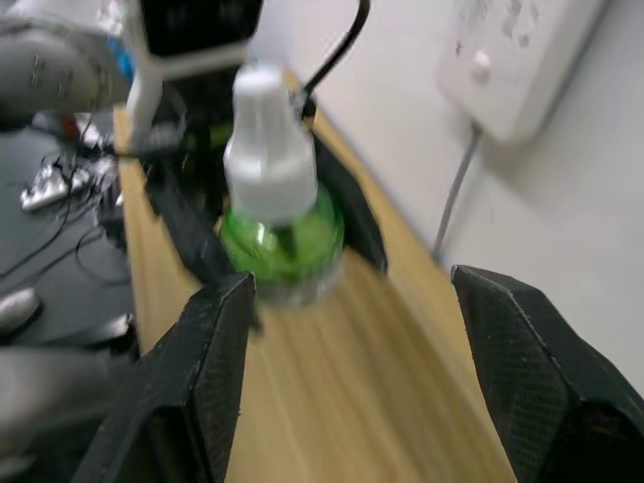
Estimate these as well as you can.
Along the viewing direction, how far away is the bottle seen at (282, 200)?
around 4.3 in
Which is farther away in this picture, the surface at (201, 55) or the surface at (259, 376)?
the surface at (259, 376)
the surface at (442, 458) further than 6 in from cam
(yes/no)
yes
